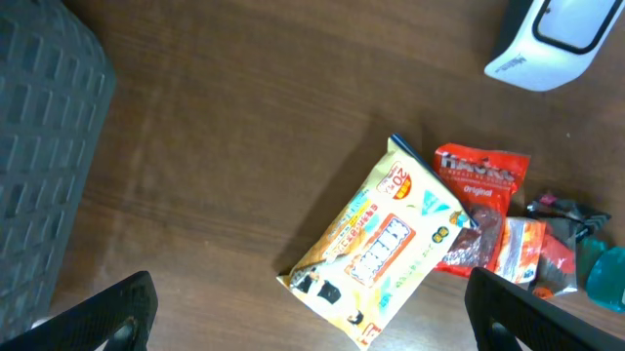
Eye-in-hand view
| the packet seen at (387, 239) left/right from fingers | right: 8 cm |
| TCP centering move for the white scanner seen at (554, 32) | right: 25 cm / up: 6 cm |
| the dark grid-walled bin seen at (57, 74) depth along approach from the fingertips | 18 cm |
| the white scanner seen at (554, 32) offset from fingertips along pointing direction | 29 cm |
| TCP to the packet seen at (387, 239) along tool axis | 21 cm |
| the dark grid-walled bin seen at (57, 74) height off gripper centerline, wrist view | up: 4 cm |
